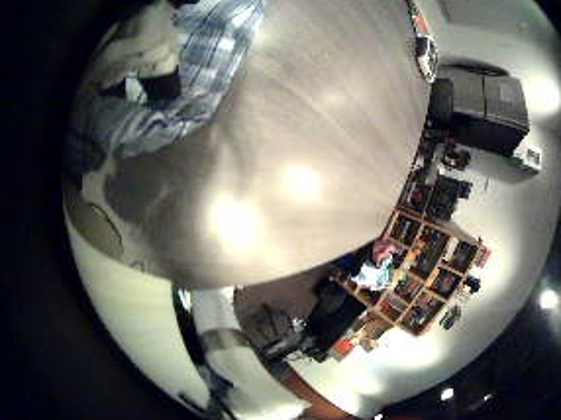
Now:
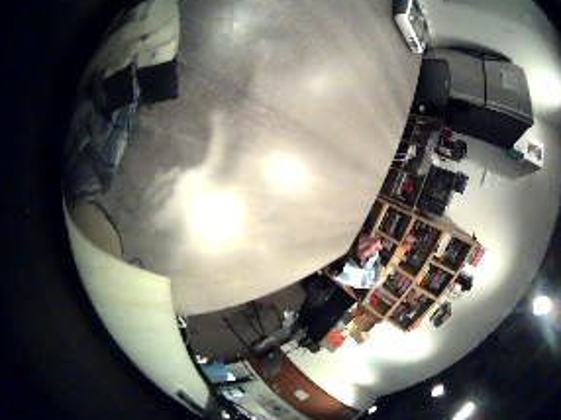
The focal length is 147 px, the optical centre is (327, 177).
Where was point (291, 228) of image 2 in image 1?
[361, 197]
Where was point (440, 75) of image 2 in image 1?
[444, 92]
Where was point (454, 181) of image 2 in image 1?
[459, 189]
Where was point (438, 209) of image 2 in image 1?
[445, 215]
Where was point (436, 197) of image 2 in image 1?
[443, 203]
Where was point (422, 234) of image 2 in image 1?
[431, 239]
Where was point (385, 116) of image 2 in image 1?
[410, 129]
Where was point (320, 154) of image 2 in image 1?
[381, 149]
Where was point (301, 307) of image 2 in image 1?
[309, 316]
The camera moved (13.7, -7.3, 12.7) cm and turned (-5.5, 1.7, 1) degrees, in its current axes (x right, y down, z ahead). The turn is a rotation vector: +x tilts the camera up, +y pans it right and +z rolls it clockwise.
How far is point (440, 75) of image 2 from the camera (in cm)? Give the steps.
Match in image 1: (444, 92)
Lens distortion: too large to triangulate
Depth ≈ 85.7 cm
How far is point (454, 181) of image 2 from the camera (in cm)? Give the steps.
Match in image 1: (459, 189)
Lens distortion: too large to triangulate
Depth ≈ 125.9 cm
